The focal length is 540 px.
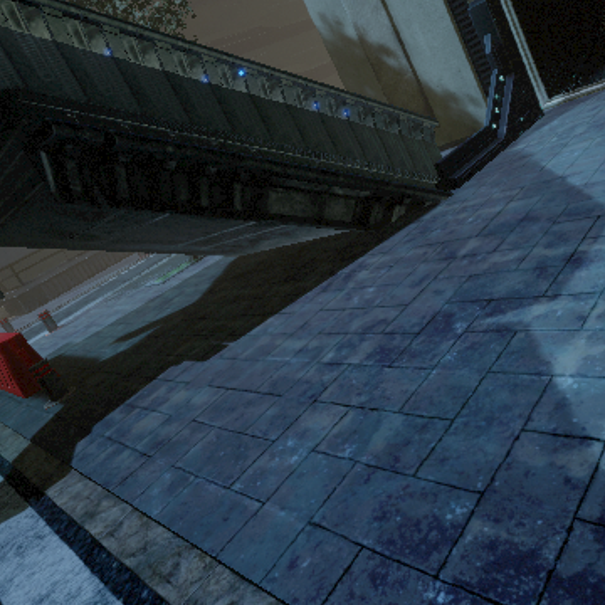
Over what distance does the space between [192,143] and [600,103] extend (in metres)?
6.30

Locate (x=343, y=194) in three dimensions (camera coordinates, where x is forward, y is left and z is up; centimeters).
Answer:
(640, -52, 134)

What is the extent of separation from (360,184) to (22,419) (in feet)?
17.9

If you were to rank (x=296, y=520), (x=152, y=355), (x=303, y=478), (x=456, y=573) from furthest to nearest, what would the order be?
(x=152, y=355), (x=303, y=478), (x=296, y=520), (x=456, y=573)

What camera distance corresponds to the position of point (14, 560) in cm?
432

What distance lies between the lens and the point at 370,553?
98.2 inches

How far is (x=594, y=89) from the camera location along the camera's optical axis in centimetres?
846

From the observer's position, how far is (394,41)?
10472 mm

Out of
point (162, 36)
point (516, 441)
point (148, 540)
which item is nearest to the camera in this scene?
point (516, 441)

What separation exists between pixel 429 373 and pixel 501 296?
922mm

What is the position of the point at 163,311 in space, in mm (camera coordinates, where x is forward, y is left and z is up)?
(9555, 2335, -93)

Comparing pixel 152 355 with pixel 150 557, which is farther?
pixel 152 355

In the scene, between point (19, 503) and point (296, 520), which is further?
point (19, 503)

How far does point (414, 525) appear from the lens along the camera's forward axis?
2.50m

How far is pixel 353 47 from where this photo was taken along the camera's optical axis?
37.1 ft

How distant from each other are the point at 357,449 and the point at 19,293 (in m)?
21.9

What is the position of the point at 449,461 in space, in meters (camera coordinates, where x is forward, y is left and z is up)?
(2.72, -0.74, -0.77)

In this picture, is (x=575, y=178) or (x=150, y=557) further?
(x=575, y=178)

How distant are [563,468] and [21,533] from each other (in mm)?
4225

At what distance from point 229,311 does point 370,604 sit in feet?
17.7

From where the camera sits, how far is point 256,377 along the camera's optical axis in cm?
492

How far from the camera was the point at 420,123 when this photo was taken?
7513mm

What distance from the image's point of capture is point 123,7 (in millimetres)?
10137
